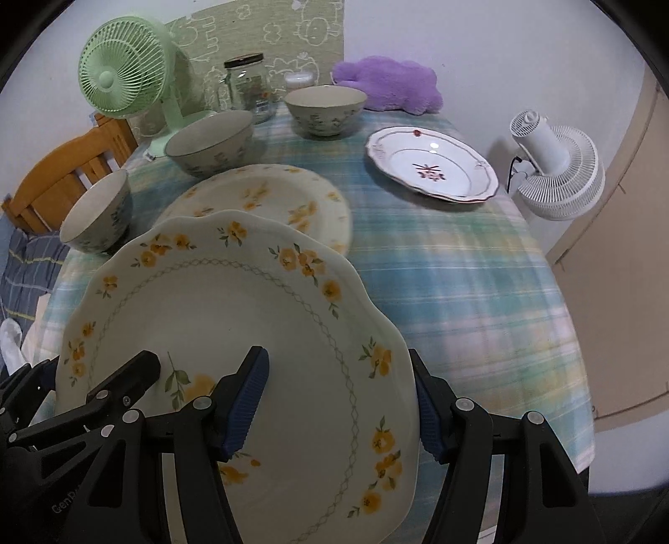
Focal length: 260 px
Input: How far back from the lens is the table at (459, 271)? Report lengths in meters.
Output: It's 0.226 meters away.
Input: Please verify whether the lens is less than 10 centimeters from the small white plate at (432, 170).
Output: no
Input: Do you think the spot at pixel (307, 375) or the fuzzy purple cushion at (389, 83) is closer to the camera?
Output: That would be the spot at pixel (307, 375).
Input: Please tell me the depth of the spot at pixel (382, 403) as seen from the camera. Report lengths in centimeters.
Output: Roughly 9.3 centimeters.
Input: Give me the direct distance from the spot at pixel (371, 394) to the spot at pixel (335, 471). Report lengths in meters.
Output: The distance is about 0.040 meters.
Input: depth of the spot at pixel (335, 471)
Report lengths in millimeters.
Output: I'd estimate 92 millimeters.
